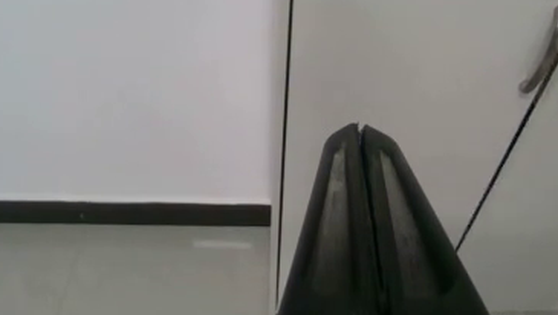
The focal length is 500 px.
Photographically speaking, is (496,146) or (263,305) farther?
(263,305)

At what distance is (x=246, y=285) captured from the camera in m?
1.087

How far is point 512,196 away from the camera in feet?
2.111

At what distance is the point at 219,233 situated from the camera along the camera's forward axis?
116.7cm

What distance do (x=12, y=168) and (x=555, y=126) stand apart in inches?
39.26

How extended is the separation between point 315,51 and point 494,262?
0.513 meters

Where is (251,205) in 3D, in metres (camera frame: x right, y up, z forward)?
(-0.060, -0.109, 1.132)

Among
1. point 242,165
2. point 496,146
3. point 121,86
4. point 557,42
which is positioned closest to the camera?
point 557,42

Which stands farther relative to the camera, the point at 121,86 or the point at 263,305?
the point at 263,305

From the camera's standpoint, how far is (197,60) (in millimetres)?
854

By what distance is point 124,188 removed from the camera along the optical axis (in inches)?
43.16

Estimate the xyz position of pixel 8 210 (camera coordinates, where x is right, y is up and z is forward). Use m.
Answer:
(-0.589, -0.116, 1.131)

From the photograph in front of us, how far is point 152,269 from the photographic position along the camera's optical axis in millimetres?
1105

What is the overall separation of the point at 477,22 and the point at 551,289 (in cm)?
62.3

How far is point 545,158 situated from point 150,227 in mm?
866

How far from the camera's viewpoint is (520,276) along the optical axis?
808 millimetres

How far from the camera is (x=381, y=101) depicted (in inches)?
20.26

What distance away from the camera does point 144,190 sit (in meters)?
1.100

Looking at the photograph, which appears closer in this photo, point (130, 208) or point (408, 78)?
point (408, 78)

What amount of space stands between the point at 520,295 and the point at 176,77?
2.384ft

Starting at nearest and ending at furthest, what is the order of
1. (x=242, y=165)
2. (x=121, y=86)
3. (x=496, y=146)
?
(x=496, y=146), (x=121, y=86), (x=242, y=165)

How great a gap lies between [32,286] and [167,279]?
0.898ft

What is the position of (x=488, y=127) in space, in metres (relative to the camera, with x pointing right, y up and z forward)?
(0.237, 0.034, 0.547)
